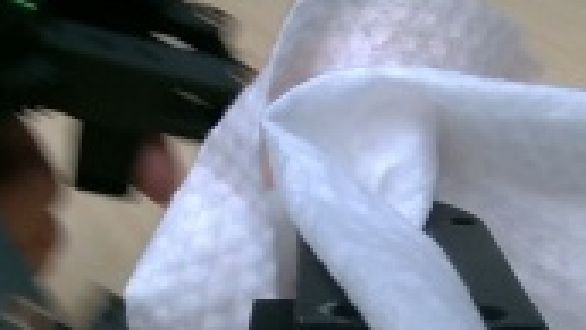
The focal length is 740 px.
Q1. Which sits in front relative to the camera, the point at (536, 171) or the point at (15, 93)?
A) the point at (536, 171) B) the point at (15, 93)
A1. A) the point at (536, 171)

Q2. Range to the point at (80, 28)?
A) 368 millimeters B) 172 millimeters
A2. B) 172 millimeters

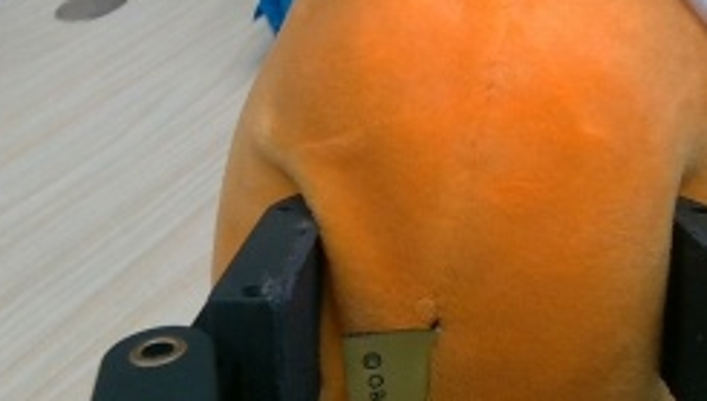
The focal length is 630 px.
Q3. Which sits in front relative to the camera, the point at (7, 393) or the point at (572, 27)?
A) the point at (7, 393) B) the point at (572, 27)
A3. B) the point at (572, 27)

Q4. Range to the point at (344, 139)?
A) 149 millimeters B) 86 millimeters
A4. B) 86 millimeters

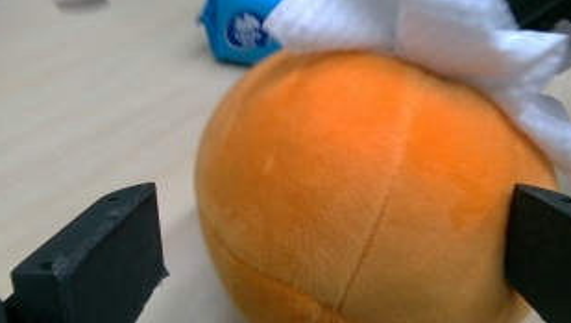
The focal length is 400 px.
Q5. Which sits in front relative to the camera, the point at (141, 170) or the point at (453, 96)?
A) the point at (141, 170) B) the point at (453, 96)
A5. B) the point at (453, 96)

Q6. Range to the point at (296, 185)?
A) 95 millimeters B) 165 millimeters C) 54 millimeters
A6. A) 95 millimeters

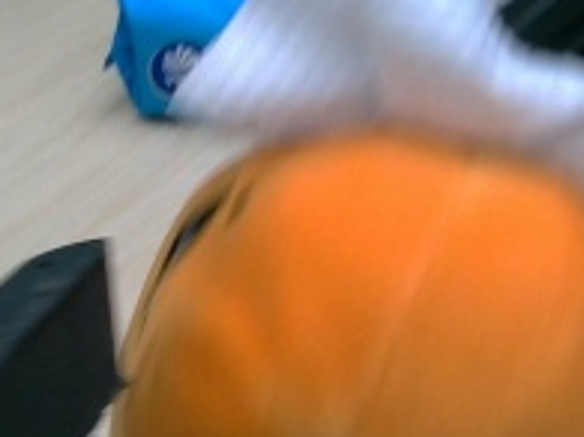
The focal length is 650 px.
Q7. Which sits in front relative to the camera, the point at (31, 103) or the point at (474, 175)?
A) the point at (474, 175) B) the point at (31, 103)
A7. A) the point at (474, 175)

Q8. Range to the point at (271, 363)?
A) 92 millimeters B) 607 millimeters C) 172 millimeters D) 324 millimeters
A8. A) 92 millimeters

